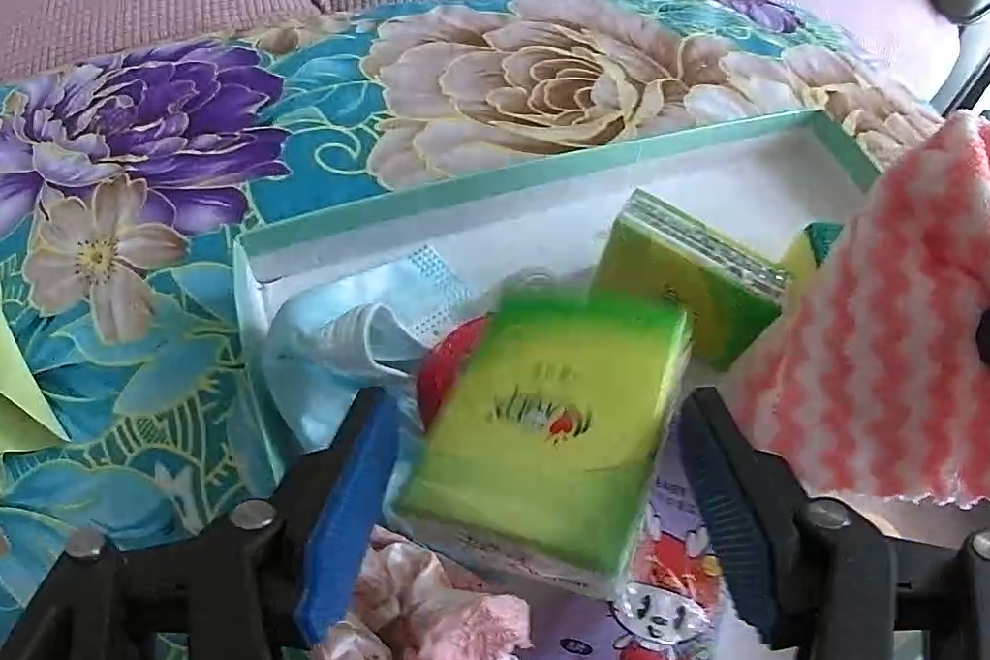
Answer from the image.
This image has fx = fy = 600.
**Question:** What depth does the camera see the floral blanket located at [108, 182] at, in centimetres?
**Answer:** I'd say 22.6 cm.

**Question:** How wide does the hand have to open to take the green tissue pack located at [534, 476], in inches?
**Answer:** That'd be about 1.6 in.

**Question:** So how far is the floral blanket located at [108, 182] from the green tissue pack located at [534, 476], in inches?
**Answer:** roughly 9.7 in

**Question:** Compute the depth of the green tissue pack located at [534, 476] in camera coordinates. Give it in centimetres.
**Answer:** Close to 10.1 cm.

